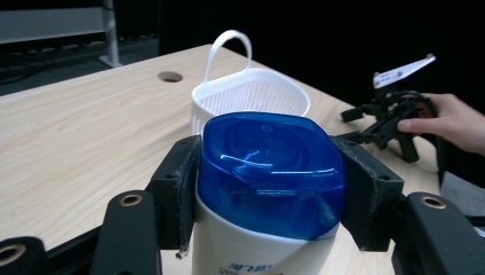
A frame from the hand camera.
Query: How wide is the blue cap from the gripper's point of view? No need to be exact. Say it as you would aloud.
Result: Five centimetres
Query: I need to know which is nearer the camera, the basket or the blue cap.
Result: The blue cap
